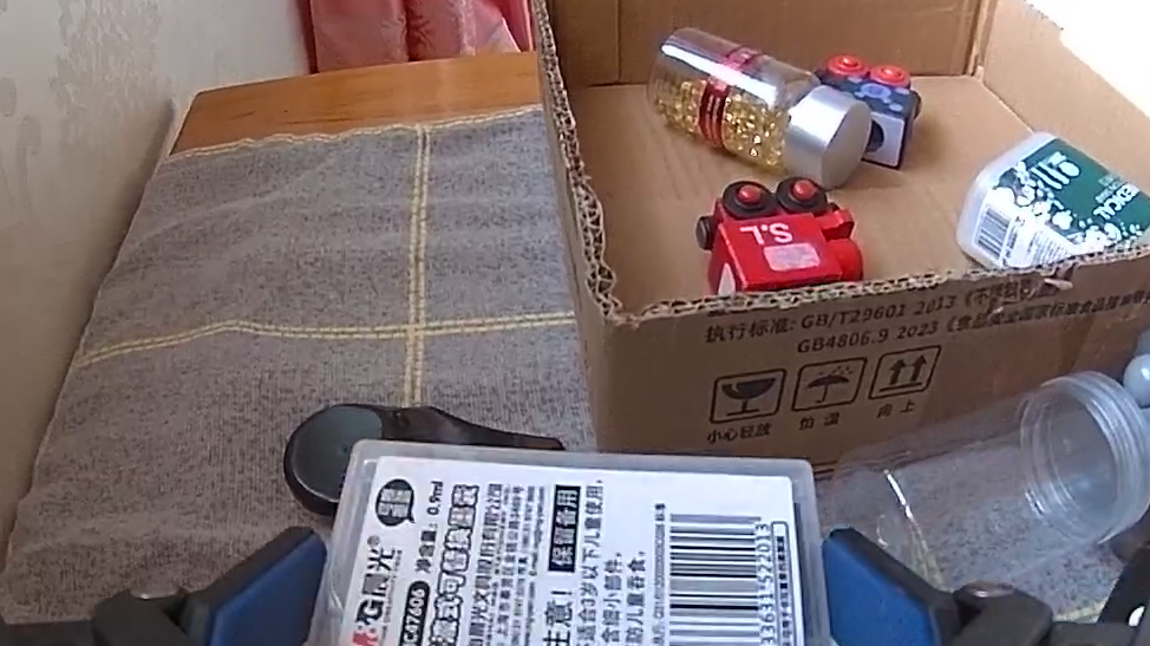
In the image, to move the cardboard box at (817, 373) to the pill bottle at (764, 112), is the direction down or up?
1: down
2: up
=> 2
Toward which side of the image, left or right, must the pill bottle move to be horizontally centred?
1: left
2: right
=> 1
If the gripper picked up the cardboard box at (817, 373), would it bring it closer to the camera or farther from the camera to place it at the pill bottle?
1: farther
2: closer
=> 1
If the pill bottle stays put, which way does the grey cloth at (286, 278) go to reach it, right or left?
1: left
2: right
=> 2
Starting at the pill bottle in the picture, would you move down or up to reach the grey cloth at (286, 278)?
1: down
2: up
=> 1
